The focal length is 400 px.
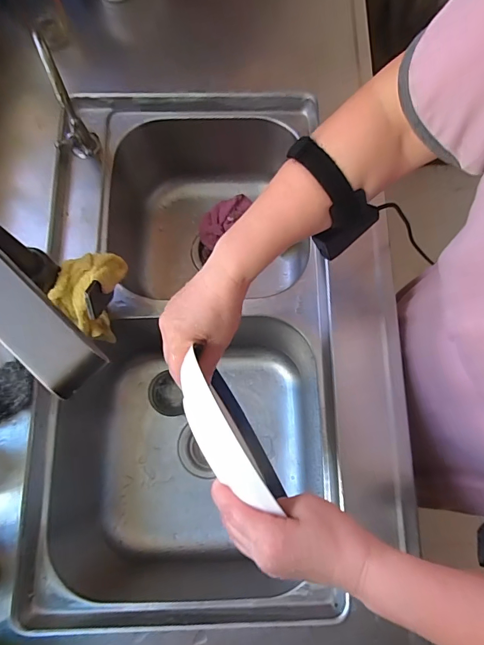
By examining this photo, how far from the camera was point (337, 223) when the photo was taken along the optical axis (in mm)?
387

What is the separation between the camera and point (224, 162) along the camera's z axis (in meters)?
0.733

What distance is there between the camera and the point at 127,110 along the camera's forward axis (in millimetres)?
651

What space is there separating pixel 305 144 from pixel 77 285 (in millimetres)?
288

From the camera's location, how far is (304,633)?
0.419 meters

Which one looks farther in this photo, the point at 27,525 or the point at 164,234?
the point at 164,234

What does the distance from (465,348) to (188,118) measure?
538 millimetres

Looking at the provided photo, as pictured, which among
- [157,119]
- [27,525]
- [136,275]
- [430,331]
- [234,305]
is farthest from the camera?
[136,275]

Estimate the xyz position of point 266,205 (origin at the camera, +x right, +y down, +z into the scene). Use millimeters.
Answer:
(25, -102, 368)

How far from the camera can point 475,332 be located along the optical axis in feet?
1.022

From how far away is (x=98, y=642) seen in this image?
0.433 m

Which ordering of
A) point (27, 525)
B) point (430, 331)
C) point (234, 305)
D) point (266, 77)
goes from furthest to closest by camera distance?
point (266, 77), point (27, 525), point (430, 331), point (234, 305)

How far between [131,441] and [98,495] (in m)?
0.098

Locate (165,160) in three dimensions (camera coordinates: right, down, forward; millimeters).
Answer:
(-123, -269, 717)

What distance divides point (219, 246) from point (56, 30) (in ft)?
1.754

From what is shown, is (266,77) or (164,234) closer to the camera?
(164,234)

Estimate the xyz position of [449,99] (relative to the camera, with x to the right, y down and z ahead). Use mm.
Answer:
(143, -149, 271)

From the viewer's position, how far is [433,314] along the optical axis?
1.361 feet

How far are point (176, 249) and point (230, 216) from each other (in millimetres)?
119

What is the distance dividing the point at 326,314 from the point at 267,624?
0.388 m

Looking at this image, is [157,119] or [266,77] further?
[266,77]

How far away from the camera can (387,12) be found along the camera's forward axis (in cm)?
108.1

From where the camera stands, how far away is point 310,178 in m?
0.351
